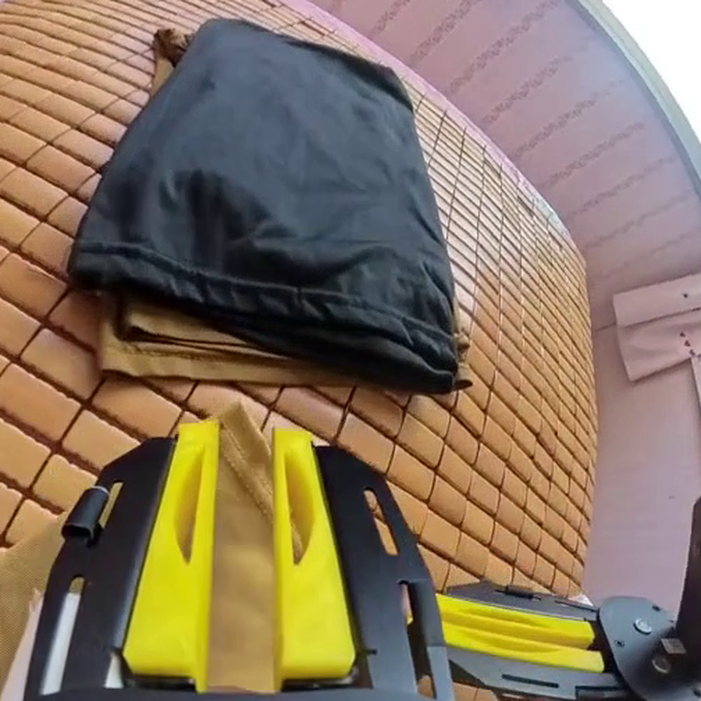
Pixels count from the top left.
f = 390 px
The spot at pixel (25, 472) sits 10.6 cm from the camera.
Seen from the camera, the spot at pixel (352, 409) lies at a depth of 20.9 cm.
Of the two, the spot at pixel (73, 344) and the spot at pixel (356, 344), the farther is the spot at pixel (356, 344).
From the spot at pixel (73, 344) to the spot at pixel (459, 579) it is 24.9 cm.
The camera is separated from the spot at pixel (75, 390) by 13.0 cm.
Depth comparison of the spot at pixel (459, 579) and the spot at pixel (520, 326): the farther is the spot at pixel (520, 326).
